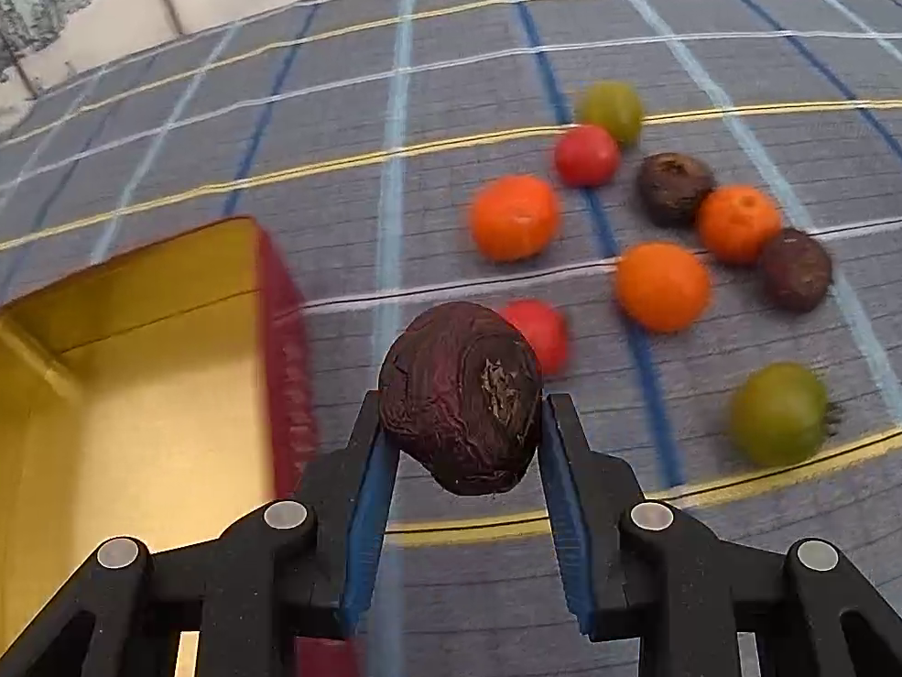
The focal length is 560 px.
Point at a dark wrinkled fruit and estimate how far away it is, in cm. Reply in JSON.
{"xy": [460, 383], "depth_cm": 10.1}
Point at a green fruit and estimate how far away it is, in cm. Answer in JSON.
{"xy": [780, 416], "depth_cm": 15.5}
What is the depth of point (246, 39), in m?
0.528
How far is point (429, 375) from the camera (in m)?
0.102
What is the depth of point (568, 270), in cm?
24.9
